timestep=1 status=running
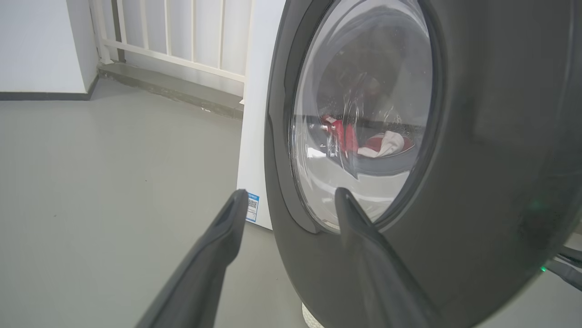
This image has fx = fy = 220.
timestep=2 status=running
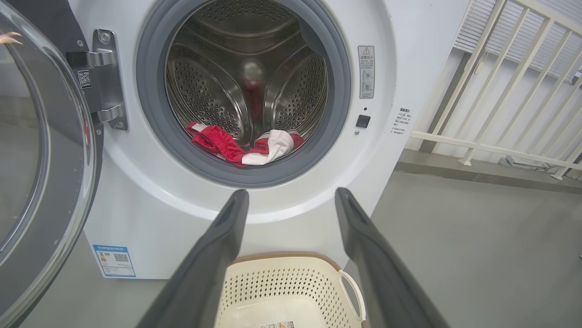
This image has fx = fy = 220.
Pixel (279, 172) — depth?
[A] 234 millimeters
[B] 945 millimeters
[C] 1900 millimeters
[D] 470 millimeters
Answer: [D] 470 millimeters
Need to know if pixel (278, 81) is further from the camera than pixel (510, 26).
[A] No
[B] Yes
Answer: [A] No
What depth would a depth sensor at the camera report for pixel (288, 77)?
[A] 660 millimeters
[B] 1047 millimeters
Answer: [A] 660 millimeters
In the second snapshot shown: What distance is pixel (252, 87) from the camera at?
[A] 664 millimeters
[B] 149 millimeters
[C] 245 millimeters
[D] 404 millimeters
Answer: [A] 664 millimeters
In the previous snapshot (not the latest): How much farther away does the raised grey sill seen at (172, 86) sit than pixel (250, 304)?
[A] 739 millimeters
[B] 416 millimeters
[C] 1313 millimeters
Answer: [A] 739 millimeters
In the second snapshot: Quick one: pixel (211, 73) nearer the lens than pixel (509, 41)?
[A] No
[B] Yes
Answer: [B] Yes
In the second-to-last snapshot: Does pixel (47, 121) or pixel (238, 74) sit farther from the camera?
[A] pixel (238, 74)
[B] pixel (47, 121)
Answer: [A] pixel (238, 74)
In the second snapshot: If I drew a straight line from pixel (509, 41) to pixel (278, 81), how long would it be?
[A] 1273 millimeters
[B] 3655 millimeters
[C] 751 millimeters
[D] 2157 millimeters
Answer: [A] 1273 millimeters
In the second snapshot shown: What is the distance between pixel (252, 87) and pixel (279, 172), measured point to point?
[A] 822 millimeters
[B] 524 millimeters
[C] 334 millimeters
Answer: [C] 334 millimeters
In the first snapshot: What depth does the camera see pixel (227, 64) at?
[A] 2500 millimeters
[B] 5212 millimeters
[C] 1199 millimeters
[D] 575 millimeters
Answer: [C] 1199 millimeters
